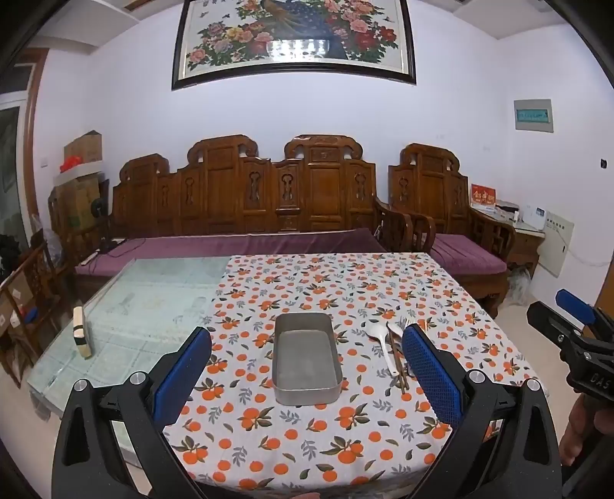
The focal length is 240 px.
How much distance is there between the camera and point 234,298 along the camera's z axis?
66.8 centimetres

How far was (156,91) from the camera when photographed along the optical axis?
1.203 meters

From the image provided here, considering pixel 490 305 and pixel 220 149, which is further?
pixel 220 149

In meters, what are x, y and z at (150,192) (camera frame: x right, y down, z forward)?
(-1.200, -0.532, 1.472)

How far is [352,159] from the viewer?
146.8 cm

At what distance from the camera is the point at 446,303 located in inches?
24.63

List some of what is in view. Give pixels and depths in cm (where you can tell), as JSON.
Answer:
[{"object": "small cream block", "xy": [81, 338]}, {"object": "carved wooden sofa", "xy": [250, 215], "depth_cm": 152.8}, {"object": "empty metal tray", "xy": [306, 392], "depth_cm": 34.6}, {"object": "glass-topped table", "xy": [154, 292]}]

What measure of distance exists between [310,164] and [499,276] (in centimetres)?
140.6

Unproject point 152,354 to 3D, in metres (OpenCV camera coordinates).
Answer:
(-0.371, 0.225, 0.448)

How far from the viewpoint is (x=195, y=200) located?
1501mm

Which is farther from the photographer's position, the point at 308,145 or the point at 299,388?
the point at 308,145

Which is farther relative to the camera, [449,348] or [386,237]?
[386,237]

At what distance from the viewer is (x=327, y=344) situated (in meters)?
0.503

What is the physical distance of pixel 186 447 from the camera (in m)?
0.259

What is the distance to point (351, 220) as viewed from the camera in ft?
5.064

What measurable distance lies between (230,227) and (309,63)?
1.292m

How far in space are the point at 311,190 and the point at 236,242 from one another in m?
0.590

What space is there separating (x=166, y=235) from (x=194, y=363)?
1.772m
